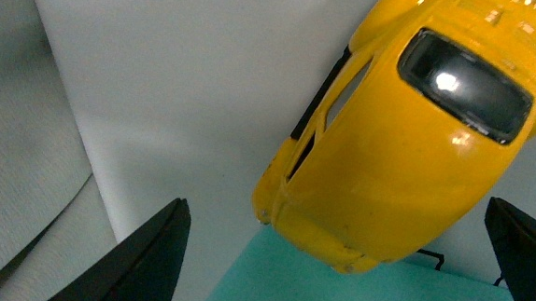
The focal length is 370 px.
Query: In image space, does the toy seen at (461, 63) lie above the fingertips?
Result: Yes.
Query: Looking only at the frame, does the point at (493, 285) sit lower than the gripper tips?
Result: Yes.
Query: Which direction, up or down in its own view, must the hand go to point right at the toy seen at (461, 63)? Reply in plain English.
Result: In the camera picture, the vertical way to aim at the toy is up.
